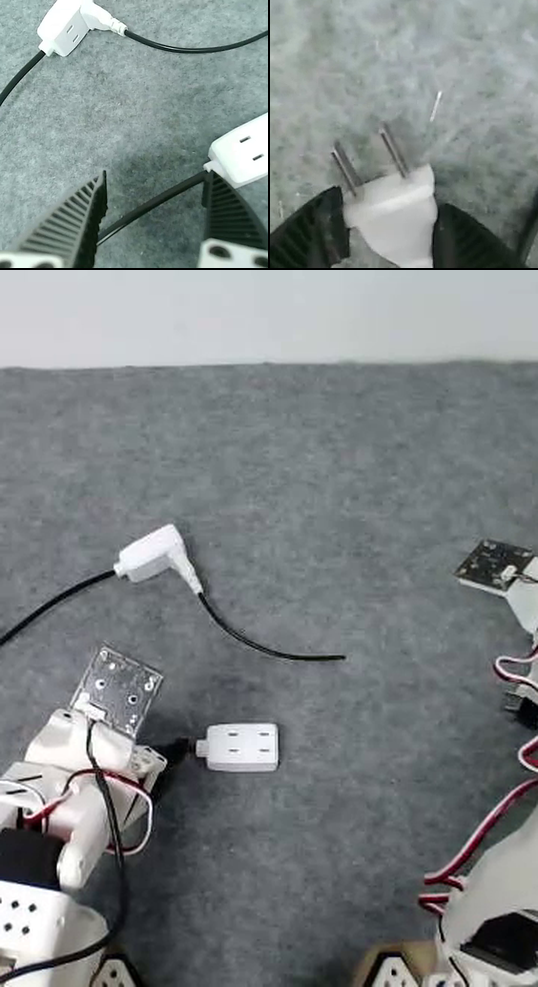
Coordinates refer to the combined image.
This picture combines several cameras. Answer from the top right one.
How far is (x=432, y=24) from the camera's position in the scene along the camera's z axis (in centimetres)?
10.9

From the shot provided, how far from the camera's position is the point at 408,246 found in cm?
12.2

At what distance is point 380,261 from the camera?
14.0 cm

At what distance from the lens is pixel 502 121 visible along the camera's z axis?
0.119 meters

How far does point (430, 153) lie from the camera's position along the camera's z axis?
0.405 feet

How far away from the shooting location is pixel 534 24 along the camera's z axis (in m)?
0.108

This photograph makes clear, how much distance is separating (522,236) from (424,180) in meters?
0.034

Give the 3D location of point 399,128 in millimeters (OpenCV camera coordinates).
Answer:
(-1, -1, 121)

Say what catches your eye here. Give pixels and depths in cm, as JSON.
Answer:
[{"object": "white two-prong plug", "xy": [389, 202], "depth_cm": 11.8}]

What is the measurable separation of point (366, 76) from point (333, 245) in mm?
42

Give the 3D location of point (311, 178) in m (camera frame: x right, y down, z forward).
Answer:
(-0.025, 0.012, 0.129)

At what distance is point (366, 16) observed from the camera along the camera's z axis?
110 millimetres

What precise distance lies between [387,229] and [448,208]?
0.018m

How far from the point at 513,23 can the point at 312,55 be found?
1.88 inches

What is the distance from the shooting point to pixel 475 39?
110 mm
